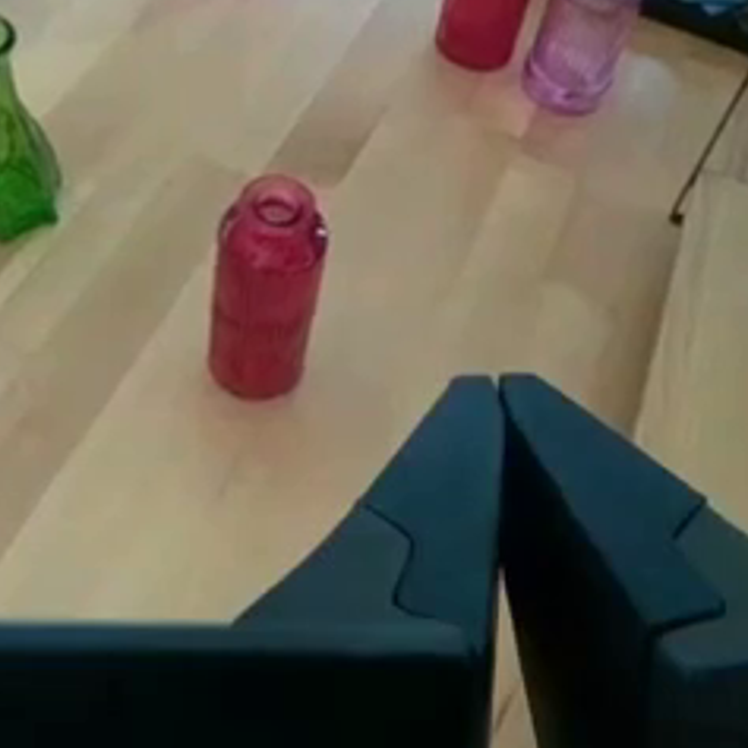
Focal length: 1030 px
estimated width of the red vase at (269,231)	1.9 inches
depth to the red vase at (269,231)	18.2 inches
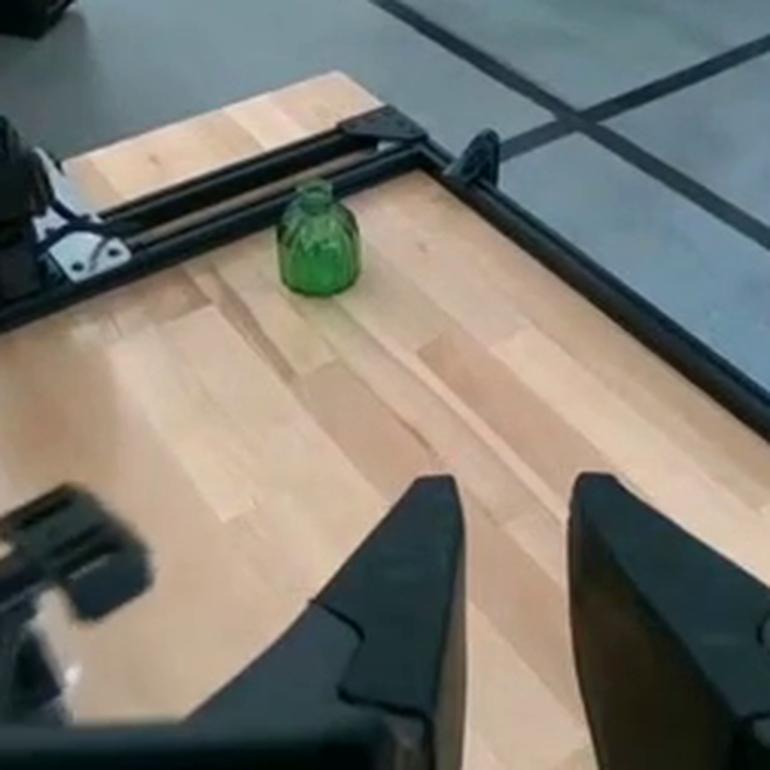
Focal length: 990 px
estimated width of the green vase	2.4 inches
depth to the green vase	29.3 inches
